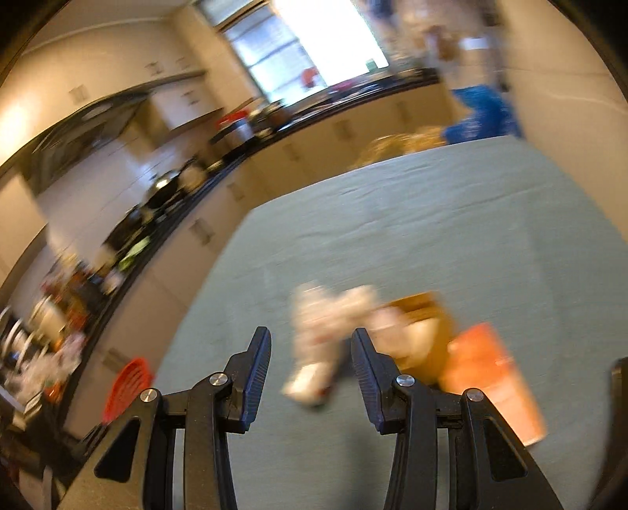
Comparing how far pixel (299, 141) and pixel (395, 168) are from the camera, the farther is pixel (299, 141).
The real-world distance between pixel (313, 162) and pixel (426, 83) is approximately 937 mm.
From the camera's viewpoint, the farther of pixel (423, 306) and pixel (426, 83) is pixel (426, 83).
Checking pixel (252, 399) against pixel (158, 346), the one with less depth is pixel (252, 399).
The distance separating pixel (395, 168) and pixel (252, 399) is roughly 466 mm.
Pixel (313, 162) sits 1523 mm from the camera.
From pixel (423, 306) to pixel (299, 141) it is 1553 mm.
